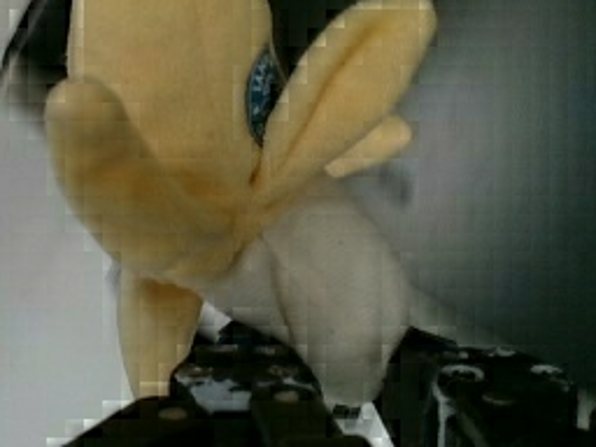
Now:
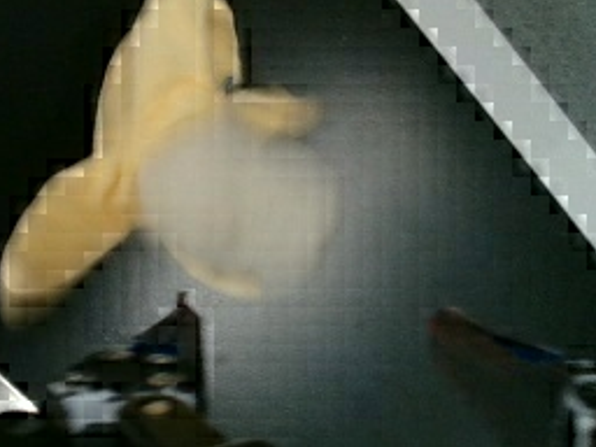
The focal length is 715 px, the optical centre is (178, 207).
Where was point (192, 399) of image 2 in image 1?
on the gripper
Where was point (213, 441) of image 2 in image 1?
on the gripper
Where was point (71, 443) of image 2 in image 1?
on the gripper
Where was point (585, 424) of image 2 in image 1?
on the gripper
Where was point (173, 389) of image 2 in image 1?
on the gripper
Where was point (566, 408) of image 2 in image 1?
on the gripper
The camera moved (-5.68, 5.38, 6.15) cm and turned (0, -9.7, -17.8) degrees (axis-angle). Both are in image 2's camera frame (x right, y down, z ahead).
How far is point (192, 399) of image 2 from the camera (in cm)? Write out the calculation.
Match in image 1: it moves with the camera, so can't triangulate
Depth: about 11.7 cm
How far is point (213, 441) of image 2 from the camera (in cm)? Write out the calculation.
Match in image 1: it moves with the camera, so can't triangulate
Depth: about 9.8 cm
